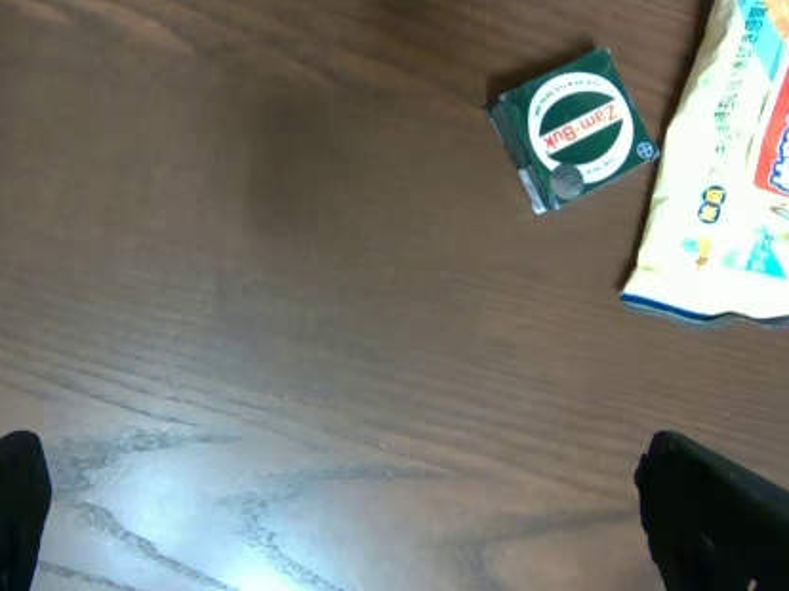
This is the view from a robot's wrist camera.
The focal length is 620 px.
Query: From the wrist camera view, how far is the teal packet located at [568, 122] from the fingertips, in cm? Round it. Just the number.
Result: 26
